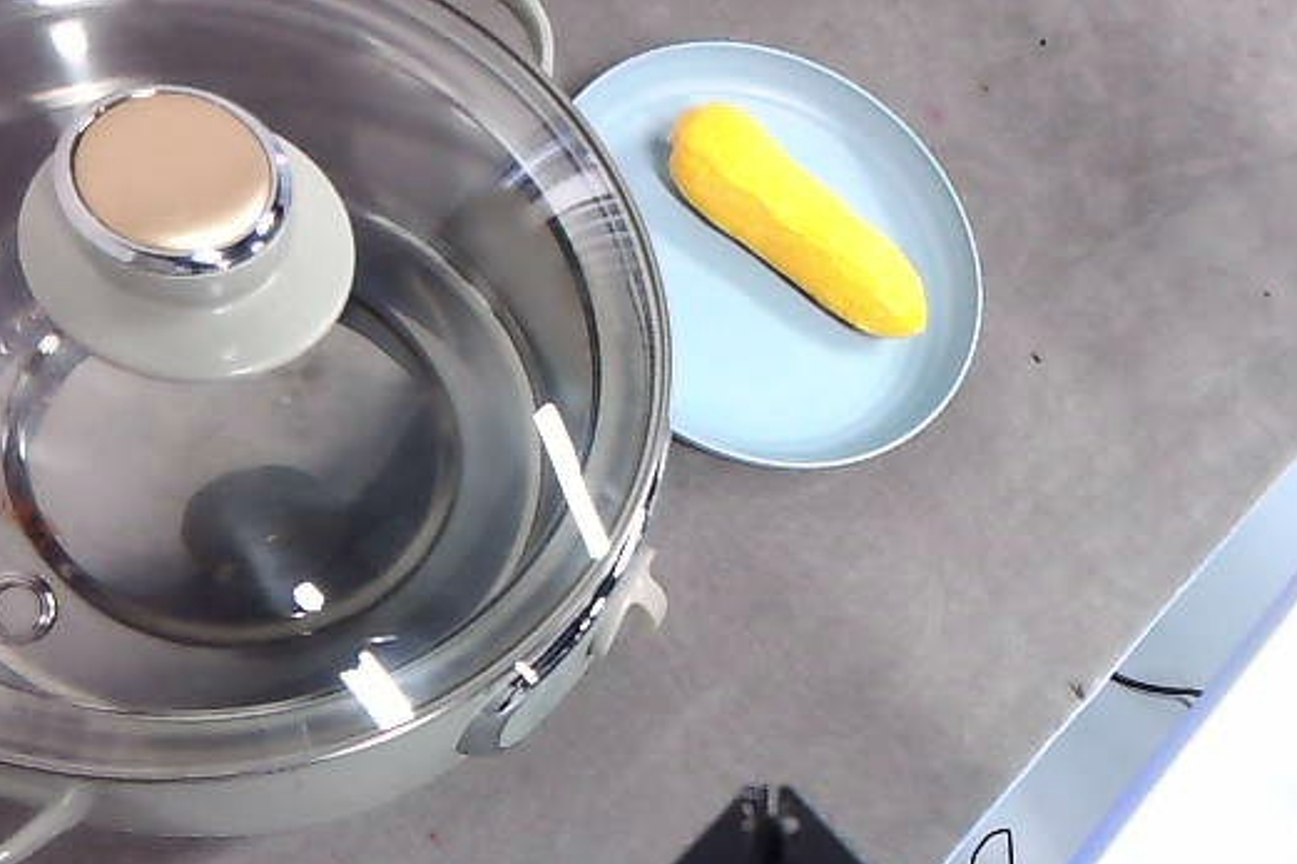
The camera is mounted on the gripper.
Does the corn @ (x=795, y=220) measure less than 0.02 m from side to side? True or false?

false

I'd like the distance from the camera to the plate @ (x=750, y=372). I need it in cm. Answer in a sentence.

From where the picture was taken, the plate @ (x=750, y=372) is about 48.3 cm away.

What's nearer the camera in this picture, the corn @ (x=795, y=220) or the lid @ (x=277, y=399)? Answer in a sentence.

Of the corn @ (x=795, y=220) and the lid @ (x=277, y=399), the lower depth value goes to the lid.

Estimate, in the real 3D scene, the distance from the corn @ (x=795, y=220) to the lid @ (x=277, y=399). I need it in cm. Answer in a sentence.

The Euclidean distance from the corn @ (x=795, y=220) to the lid @ (x=277, y=399) measures 22.1 cm.

